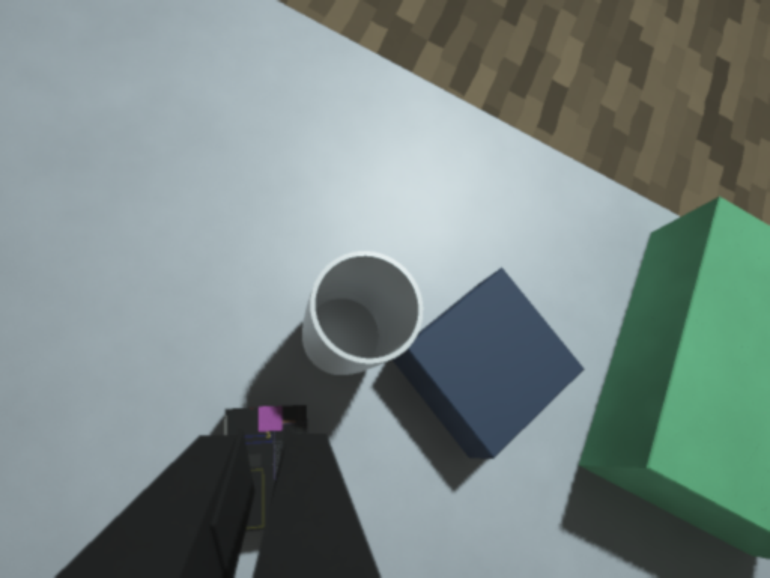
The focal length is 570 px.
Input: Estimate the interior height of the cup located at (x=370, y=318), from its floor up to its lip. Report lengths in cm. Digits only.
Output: 7
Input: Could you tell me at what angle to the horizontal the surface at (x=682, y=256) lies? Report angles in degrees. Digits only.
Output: 90
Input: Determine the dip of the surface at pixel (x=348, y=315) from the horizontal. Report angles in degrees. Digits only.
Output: 0
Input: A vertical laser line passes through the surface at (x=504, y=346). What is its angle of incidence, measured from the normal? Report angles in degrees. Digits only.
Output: 0
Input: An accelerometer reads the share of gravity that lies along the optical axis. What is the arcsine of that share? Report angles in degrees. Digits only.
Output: 69
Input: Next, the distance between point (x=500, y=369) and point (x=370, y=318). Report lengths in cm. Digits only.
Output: 8
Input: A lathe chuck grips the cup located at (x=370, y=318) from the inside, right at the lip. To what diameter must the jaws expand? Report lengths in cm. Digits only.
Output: 5
